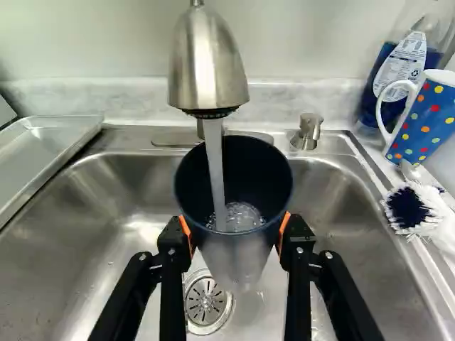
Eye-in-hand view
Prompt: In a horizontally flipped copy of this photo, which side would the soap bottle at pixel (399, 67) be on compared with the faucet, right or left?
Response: Left.

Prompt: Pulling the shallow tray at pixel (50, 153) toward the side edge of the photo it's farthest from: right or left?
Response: Right.

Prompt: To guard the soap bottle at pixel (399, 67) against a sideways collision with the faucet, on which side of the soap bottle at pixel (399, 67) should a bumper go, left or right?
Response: Left.

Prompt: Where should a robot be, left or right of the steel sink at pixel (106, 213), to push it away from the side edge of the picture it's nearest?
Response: Left.

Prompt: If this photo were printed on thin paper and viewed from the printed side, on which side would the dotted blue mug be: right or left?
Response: Right.

